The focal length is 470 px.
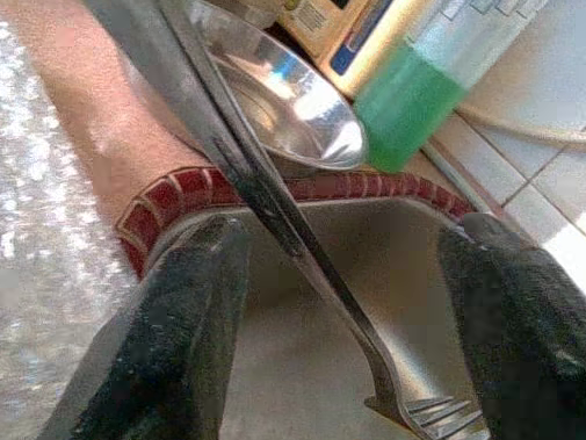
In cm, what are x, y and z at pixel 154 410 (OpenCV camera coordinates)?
(-1.6, 2.2, 5.6)

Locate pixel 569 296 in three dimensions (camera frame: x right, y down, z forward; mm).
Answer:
(39, 11, 64)

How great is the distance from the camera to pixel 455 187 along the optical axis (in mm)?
415

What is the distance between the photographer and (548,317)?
6.1cm

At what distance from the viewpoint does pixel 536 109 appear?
42.6 centimetres

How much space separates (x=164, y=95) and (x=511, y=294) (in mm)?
59

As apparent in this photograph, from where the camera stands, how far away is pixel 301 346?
0.383 m

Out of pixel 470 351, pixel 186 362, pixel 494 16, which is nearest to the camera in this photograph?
pixel 186 362

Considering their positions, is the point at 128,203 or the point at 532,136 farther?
the point at 532,136

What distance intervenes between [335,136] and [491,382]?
0.873 feet

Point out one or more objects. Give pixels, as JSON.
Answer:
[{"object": "steel fork", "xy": [294, 242]}]

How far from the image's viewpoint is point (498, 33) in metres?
0.277

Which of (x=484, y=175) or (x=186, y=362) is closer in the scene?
(x=186, y=362)

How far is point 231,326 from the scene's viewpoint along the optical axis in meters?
0.082

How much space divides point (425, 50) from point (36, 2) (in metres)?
0.228

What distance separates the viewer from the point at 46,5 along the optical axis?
0.797ft

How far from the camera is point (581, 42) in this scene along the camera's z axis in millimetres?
399

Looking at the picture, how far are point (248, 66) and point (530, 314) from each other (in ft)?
1.011
